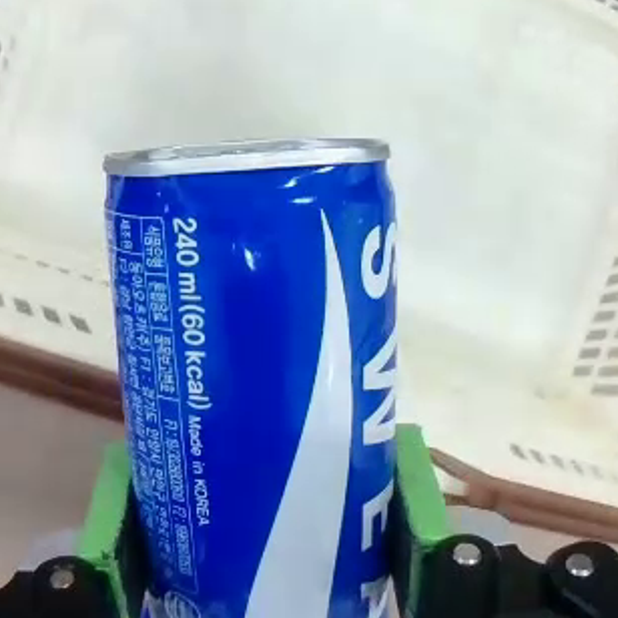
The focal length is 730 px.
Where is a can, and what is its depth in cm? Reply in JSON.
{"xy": [251, 414], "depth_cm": 11.0}
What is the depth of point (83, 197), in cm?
39.9
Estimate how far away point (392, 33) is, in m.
0.39
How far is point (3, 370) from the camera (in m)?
0.20
